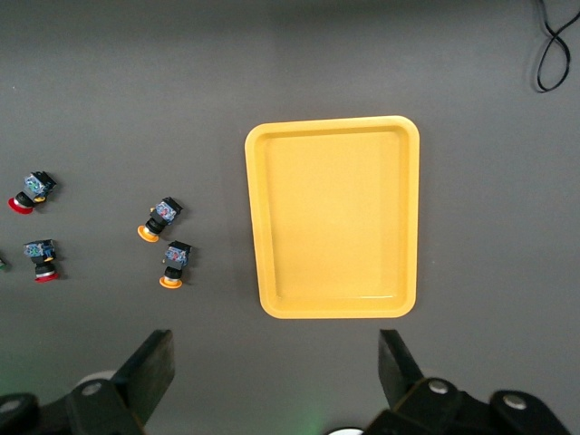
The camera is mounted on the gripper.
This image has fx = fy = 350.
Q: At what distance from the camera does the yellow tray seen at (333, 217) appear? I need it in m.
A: 0.592 metres
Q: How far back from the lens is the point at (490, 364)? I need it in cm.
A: 63.3 centimetres
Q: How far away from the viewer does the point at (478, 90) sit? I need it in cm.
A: 51.9 centimetres
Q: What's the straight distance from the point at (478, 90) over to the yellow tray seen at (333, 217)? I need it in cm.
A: 29.2 centimetres
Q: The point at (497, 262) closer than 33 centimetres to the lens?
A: No
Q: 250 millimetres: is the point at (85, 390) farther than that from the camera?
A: No
